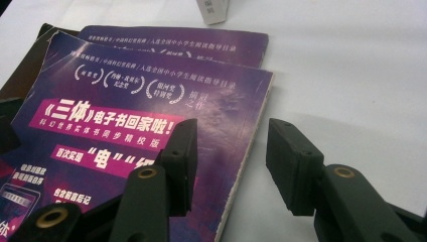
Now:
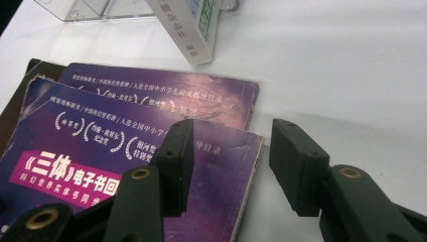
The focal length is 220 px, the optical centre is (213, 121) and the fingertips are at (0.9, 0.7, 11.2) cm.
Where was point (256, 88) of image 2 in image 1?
[266, 39]
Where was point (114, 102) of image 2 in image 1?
[133, 53]
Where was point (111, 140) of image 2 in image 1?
[131, 84]
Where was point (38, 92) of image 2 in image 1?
[59, 46]
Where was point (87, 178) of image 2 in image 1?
[107, 117]
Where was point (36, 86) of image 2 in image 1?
[58, 40]
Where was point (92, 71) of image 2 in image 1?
[108, 31]
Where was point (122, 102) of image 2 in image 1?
[141, 52]
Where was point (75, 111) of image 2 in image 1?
[94, 63]
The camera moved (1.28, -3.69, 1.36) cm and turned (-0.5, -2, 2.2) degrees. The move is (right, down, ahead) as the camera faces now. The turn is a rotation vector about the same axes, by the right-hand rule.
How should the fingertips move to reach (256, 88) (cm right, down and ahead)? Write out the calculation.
Match in image 1: (266, 39)
Lens distortion: small
With the camera's turn undone = (266, 39) rotated by (0.5, 2, -2.2) degrees = (271, 34)
Shift in y = 34 - 88 = -54 px
Pixels from centre = 34 - 121 = -87 px
Depth = (focal length × move down - pixels from centre × move ahead) / shift = (220 × (-3.69) - (-87) × 1.36) / (-54) = (-811.8 - (-118.32)) / (-54) = -693.48 / (-54) = 12.8 cm
Right of the camera = (x - centre x) × depth / focal length = (256 - 213) × 12.8 / 220 = 2.5 cm
Down from the camera = (y - centre y) × depth / focal length = (88 - 121) × 12.8 / 220 = -1.9 cm
Offset = (right, down, depth) - fingertips = (2.5, -1.9, 12.8) - (0.9, 0.7, 11.2) = (1.6, -2.6, 1.6) cm
Is that point where the fingertips would close? no
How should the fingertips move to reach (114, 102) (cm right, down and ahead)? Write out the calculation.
Match in image 1: (133, 53)
Lens distortion: small
With the camera's turn undone = (133, 53) rotated by (0.5, 2, -2.2) degrees = (139, 55)
Shift in y = 55 - 102 = -47 px
Pixels from centre = 55 - 121 = -66 px
Depth = (focal length × move down - pixels from centre × move ahead) / shift = (220 × (-3.69) - (-66) × 1.36) / (-47) = (-811.8 - (-89.76)) / (-47) = -722.04 / (-47) = 15.4 cm
Right of the camera = (x - centre x) × depth / focal length = (114 - 213) × 15.4 / 220 = -6.9 cm
Down from the camera = (y - centre y) × depth / focal length = (102 - 121) × 15.4 / 220 = -1.3 cm
Offset = (right, down, depth) - fingertips = (-6.9, -1.3, 15.4) - (0.9, 0.7, 11.2) = (-7.8, -2.0, 4.2) cm
Is that point where the fingertips would close? no
